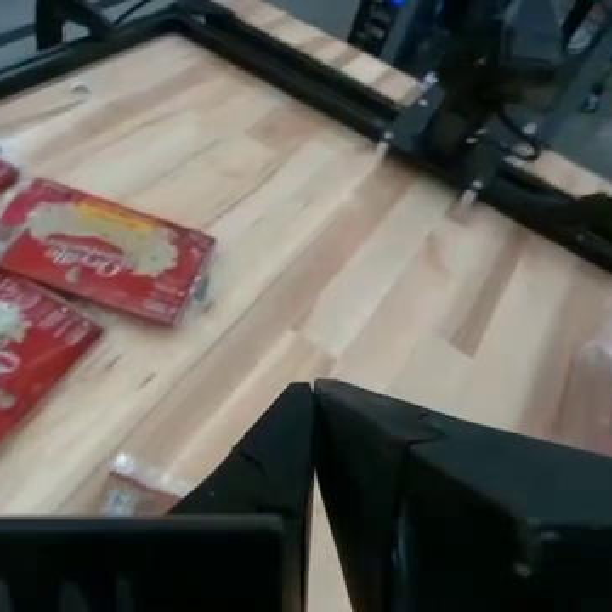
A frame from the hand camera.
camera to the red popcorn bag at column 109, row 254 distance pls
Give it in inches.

16.6

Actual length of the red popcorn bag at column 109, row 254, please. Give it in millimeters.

165

